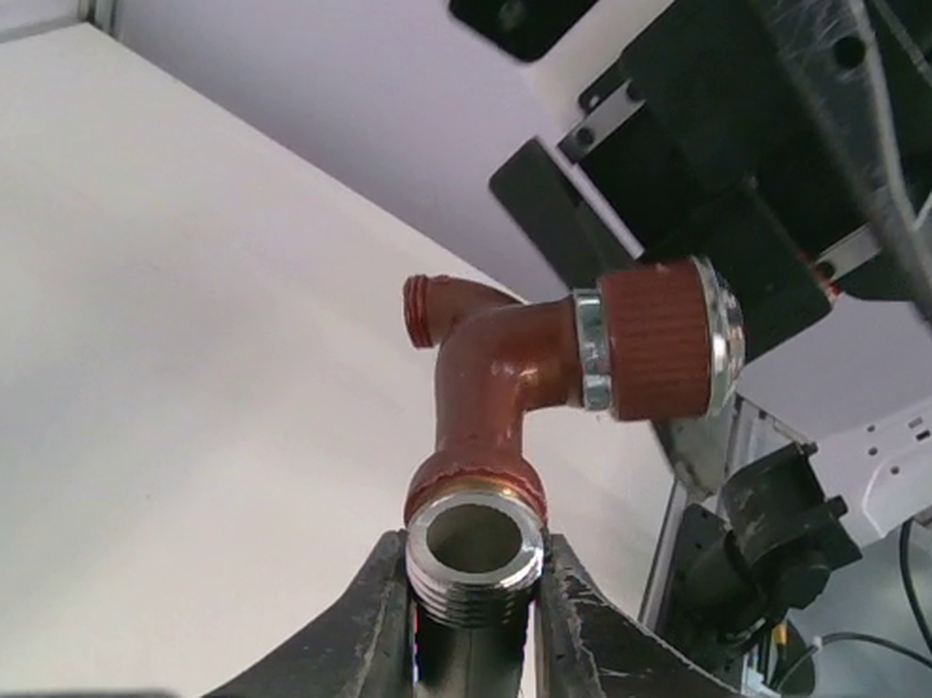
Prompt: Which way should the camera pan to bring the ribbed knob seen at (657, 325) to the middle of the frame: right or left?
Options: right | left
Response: right

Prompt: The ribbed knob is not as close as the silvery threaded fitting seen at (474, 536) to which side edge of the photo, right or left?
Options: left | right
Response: left

